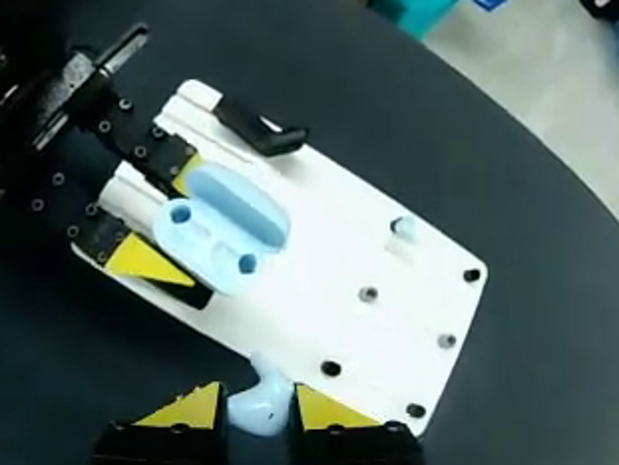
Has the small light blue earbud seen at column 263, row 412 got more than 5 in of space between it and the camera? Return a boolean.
false
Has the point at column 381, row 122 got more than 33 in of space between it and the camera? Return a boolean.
false
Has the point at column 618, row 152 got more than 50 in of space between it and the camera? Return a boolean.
true
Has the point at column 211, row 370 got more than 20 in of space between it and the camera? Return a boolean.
false
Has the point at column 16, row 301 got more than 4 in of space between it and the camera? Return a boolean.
true
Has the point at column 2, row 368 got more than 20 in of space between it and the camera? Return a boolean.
false
